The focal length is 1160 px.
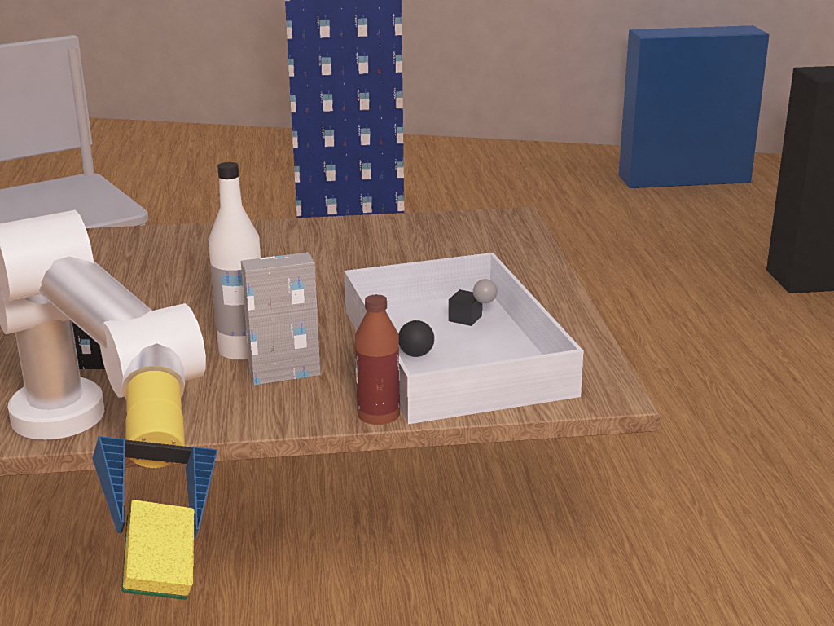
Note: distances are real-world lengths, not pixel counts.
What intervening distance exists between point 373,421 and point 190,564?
459mm

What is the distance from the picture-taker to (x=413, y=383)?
1585mm

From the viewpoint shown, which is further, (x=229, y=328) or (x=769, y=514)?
(x=769, y=514)

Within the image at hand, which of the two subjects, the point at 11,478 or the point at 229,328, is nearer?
the point at 229,328

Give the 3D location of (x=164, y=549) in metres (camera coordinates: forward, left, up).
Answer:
(1.201, 0.262, -0.246)

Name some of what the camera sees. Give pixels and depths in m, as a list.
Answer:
- box [281,317]: 1.680 m
- sponge [159,550]: 1.197 m

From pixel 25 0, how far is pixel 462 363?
4268 mm

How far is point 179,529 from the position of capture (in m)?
1.23

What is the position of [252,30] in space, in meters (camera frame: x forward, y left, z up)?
(5.143, 0.733, 1.255)

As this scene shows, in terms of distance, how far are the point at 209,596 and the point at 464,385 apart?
990mm

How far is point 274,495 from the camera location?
2.65 m

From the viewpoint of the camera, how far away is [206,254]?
7.114ft

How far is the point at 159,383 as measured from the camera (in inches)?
53.66

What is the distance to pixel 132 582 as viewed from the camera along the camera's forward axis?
45.87 inches

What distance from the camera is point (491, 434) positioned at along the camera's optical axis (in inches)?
63.50

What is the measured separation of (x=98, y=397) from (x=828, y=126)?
252.1 cm

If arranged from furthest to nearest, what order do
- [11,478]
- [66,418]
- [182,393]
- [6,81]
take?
[6,81] → [11,478] → [66,418] → [182,393]

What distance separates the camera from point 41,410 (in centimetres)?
158.3
